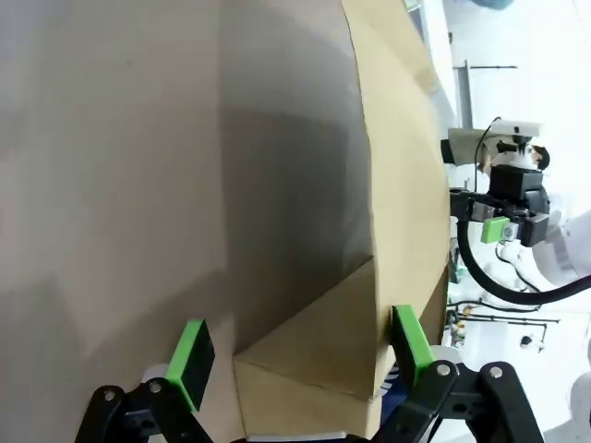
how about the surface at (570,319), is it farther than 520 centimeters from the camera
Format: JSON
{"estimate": false}
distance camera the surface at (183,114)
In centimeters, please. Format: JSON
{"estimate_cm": 14.3}
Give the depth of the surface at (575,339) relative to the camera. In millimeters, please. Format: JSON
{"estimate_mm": 2242}
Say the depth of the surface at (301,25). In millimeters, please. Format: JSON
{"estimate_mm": 221}
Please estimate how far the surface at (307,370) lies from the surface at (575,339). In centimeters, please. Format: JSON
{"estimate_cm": 352.5}
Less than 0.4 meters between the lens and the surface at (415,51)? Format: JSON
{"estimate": true}
